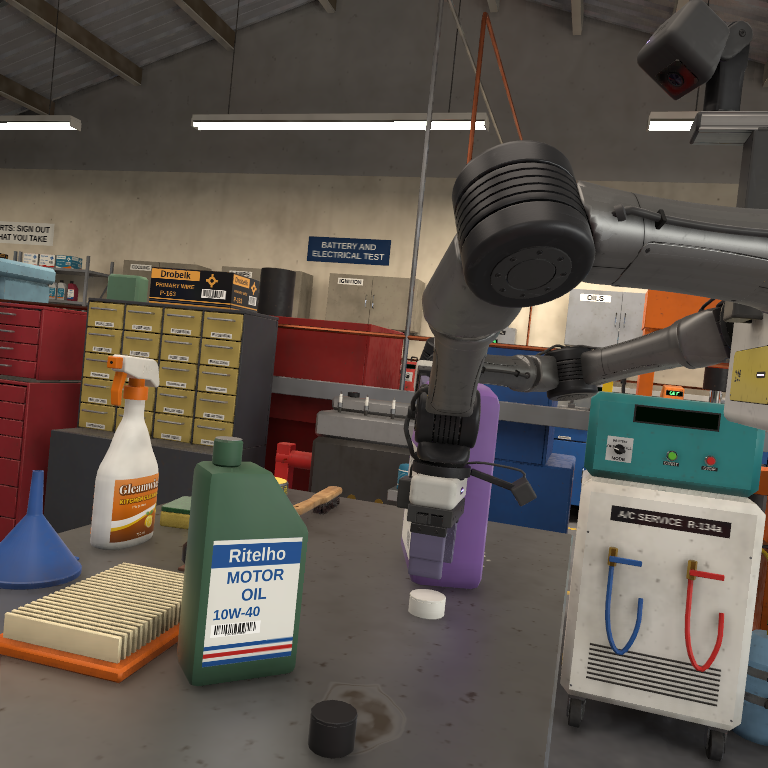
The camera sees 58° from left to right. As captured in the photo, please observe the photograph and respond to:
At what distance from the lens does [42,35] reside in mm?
6934

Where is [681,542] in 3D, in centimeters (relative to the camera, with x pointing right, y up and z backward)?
(95.4, -50.8, -221.5)

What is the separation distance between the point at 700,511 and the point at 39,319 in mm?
2841

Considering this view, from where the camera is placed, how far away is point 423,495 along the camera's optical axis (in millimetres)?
789

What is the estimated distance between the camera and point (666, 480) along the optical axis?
2355mm

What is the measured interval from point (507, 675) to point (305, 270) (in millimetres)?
6779

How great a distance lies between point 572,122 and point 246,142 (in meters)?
3.39

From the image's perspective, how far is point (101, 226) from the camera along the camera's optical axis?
26.111ft

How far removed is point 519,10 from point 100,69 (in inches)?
180.60

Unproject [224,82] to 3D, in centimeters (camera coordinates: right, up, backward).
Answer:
(-173.3, 327.6, -750.3)

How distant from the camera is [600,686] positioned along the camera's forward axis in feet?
7.50

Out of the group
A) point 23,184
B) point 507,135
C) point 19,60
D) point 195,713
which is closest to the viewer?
point 195,713

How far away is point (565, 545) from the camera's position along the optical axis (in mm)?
1250

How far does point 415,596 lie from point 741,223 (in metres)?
0.53

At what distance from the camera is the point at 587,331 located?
610.7 centimetres

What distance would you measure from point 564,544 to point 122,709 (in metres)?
0.89

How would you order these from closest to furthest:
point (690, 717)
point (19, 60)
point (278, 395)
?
point (690, 717), point (278, 395), point (19, 60)

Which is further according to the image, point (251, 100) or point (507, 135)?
point (251, 100)

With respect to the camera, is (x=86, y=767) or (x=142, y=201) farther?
(x=142, y=201)

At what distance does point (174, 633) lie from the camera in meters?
0.68

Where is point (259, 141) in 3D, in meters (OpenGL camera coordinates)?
(-1.331, 2.593, -7.383)

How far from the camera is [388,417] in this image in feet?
9.04
